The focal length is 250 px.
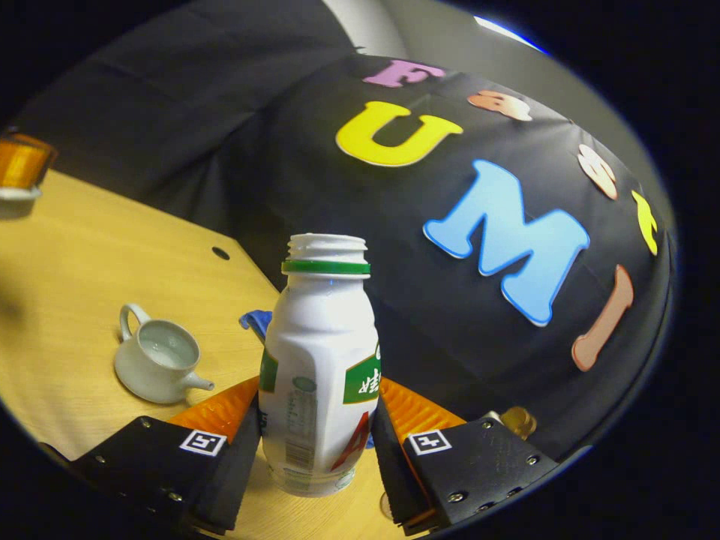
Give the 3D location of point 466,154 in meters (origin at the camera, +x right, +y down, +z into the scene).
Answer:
(0.277, -0.315, 0.481)

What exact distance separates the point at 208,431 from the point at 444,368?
17.65 inches

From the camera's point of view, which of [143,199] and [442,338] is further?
[143,199]

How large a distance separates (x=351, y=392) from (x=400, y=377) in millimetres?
416

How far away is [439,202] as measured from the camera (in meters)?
0.48

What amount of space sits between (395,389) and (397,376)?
1.248 ft

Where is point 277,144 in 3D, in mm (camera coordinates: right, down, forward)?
(-242, -463, 632)

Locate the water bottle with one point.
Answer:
[321,360]

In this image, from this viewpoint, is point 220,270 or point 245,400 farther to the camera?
point 220,270

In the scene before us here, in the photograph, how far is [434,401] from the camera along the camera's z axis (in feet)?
1.33

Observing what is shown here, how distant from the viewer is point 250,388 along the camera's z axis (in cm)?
10.1

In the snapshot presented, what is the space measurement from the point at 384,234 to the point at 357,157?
253 mm

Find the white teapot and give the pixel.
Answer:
[157,363]

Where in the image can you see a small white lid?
[12, 193]

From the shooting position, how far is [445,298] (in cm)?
44.0

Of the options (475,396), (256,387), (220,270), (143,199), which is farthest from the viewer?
(143,199)

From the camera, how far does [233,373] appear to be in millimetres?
250

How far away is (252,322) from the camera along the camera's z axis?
0.37m

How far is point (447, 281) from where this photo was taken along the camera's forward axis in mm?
445

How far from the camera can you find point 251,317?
36.7 centimetres
